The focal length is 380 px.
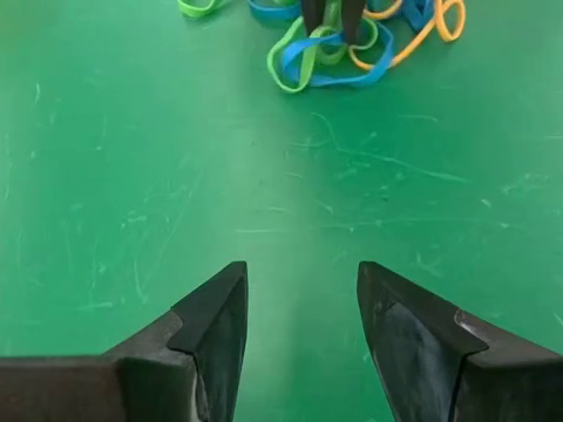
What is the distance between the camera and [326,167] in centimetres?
18.1

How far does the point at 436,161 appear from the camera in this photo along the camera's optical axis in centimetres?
17.4

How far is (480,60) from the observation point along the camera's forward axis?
19.3 cm

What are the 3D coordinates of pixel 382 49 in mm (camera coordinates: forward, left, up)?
(202, -53, 85)

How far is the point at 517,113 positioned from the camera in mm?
178

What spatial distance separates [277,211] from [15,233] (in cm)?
13.8

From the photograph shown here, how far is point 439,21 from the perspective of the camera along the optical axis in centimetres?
19.6

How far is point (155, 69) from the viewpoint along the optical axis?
0.22 m

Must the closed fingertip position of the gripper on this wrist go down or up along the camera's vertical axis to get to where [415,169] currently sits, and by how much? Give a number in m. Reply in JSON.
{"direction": "up", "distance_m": 0.039}

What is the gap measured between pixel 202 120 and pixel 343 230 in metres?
0.10

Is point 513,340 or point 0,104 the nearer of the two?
point 513,340

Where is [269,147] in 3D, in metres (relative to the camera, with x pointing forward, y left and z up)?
(0.190, 0.006, 0.032)

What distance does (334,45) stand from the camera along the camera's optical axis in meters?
0.20

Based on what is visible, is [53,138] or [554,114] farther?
[53,138]

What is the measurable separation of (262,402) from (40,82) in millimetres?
232

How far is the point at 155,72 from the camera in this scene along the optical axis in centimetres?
22.4

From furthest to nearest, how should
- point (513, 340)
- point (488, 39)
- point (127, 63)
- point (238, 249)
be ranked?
point (127, 63) > point (488, 39) > point (238, 249) > point (513, 340)

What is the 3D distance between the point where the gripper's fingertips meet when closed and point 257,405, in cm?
6.5

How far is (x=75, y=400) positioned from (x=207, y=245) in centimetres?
13.9

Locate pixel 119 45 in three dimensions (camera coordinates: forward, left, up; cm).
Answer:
(23.9, 10.4, 10.6)

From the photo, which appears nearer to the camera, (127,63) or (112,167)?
(112,167)

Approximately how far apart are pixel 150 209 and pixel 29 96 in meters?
0.13

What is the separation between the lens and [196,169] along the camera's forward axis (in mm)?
191

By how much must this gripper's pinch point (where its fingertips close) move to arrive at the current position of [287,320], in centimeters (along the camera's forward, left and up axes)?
(4.5, 0.4, -2.4)

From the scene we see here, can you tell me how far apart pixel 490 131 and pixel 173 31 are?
19.0 cm

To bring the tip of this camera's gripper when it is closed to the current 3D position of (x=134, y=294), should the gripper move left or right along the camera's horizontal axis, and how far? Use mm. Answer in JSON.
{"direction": "left", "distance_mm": 72}

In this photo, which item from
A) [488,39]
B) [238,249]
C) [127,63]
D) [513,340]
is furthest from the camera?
[127,63]
